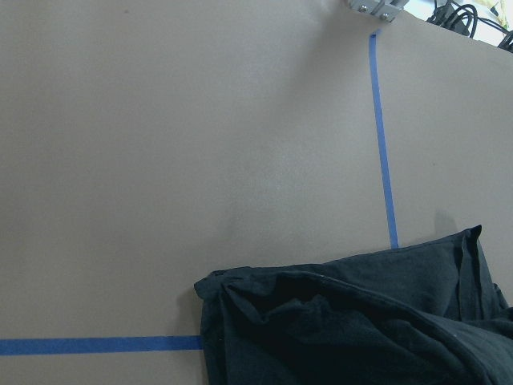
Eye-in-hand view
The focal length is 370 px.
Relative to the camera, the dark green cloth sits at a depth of 357 mm.
